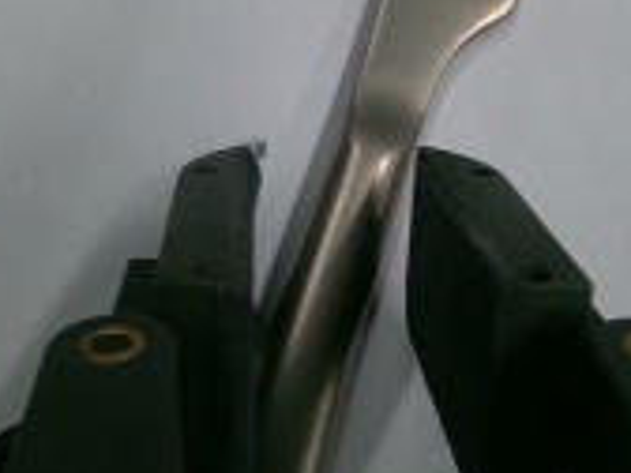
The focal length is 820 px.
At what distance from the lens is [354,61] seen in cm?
12.7

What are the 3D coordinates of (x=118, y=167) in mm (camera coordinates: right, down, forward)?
(-29, -10, 117)

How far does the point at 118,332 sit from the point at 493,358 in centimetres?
3.4

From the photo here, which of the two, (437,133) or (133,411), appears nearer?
(133,411)

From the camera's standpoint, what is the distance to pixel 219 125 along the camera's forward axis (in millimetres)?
121

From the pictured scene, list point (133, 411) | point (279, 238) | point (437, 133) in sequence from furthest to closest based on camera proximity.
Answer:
point (437, 133) > point (279, 238) > point (133, 411)

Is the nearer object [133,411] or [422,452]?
[133,411]

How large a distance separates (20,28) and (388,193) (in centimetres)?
6.3

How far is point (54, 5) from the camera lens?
0.403 feet

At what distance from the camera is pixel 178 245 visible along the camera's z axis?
0.08m

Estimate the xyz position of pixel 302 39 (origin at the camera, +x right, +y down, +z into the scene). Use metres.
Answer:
(-0.002, -0.031, 0.127)

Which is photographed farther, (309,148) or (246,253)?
(309,148)

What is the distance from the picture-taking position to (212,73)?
123mm

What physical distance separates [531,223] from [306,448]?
4.0 cm

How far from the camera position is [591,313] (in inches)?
2.97

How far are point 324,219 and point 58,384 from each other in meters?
0.04

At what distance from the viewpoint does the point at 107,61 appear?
0.399 feet

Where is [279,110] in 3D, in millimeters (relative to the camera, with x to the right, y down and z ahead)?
(-6, -19, 123)

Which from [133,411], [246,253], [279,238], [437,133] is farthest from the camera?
[437,133]

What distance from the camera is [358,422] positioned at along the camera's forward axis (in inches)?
4.29

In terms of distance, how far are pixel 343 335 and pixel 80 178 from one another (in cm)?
4.6

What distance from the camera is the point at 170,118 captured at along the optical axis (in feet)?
0.40
